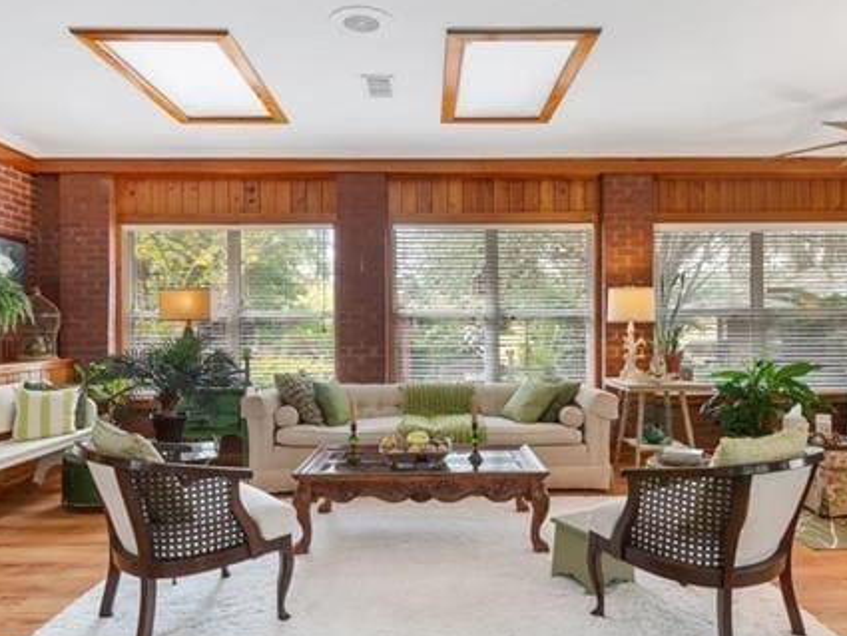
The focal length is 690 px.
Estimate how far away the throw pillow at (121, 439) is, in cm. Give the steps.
Edges: (89, 431), (164, 461)
Real span ≈ 31.5 cm
Span in the image = √((164 − 89)² + (461 − 431)²) = 81 px
Distance = focal length × real span ÷ span in the image = 690 × 31.5 ÷ 81 = 268.3 cm
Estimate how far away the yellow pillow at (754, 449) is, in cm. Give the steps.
Edges: (713, 454), (807, 442)
Real span ≈ 34.6 cm
Span in the image = √((807 − 713)² + (454 − 442)²) = 95 px
Distance = focal length × real span ÷ span in the image = 690 × 34.6 ÷ 95 = 251.3 cm
